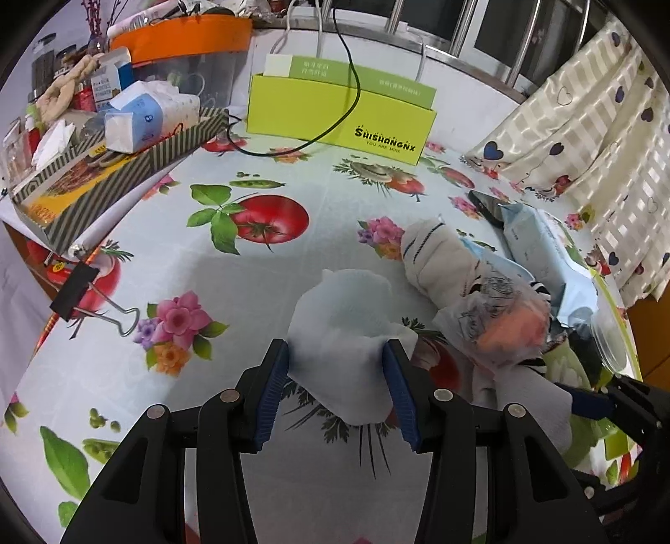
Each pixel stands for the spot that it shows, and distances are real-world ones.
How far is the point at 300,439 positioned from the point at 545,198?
2.384 ft

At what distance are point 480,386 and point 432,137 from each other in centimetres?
53.5

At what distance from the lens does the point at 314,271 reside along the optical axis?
7.12 inches

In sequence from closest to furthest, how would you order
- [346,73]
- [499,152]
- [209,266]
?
[209,266] < [346,73] < [499,152]

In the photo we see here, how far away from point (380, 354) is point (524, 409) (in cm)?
6.8

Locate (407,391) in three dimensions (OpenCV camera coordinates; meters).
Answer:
(0.025, 0.038, 0.080)

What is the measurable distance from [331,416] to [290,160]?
27.4 centimetres

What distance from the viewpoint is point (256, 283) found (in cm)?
16.4

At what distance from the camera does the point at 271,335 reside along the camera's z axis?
0.472 ft

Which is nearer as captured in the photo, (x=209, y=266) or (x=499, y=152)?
(x=209, y=266)

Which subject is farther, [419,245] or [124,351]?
[419,245]

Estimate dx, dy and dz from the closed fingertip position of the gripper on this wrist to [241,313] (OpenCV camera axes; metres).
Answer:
(-0.055, -0.015, 0.018)

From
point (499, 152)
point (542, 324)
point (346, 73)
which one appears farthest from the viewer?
point (499, 152)

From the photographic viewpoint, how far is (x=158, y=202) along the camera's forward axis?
196 millimetres

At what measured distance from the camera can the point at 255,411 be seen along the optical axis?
7.1cm

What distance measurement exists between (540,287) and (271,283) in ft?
0.67

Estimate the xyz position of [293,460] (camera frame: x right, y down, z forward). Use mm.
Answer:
(-19, 87, 102)

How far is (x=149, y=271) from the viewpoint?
5.92 inches

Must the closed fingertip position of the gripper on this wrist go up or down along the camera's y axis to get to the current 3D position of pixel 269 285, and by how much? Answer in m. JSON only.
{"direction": "up", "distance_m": 0.032}

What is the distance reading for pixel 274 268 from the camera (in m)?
0.18

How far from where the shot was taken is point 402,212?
256 millimetres

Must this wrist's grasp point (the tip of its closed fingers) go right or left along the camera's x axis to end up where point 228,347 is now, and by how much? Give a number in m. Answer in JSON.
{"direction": "left", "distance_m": 0.059}

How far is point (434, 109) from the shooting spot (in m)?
0.43

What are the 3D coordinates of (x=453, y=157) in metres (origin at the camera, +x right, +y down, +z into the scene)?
(0.260, -0.266, 0.467)

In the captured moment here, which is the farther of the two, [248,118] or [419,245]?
[248,118]

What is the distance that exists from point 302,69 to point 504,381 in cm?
39.8

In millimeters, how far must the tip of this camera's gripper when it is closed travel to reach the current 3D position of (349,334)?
19
